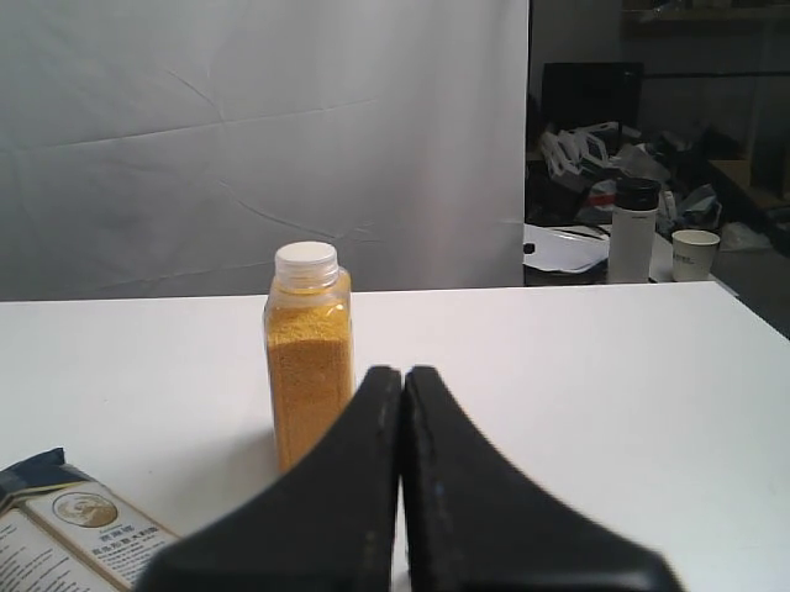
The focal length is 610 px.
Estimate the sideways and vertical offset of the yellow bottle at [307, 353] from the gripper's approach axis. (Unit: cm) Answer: 5.2cm to the left / 10.4cm down
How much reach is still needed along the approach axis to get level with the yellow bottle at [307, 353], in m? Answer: 0.232m
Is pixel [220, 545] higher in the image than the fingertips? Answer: no
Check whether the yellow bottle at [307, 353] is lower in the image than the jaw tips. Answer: no
